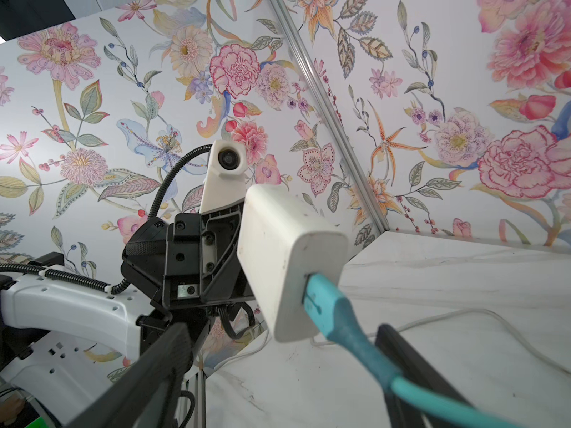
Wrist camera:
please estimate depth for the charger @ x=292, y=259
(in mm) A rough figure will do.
84 mm

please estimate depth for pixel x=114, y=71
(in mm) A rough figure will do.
634 mm

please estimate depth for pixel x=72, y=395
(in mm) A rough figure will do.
313 mm

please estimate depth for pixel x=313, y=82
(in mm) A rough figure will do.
800 mm

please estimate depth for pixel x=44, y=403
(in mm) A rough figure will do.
295 mm

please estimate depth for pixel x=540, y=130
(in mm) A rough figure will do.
406 mm

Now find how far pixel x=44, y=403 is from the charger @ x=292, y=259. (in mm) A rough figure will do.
416 mm

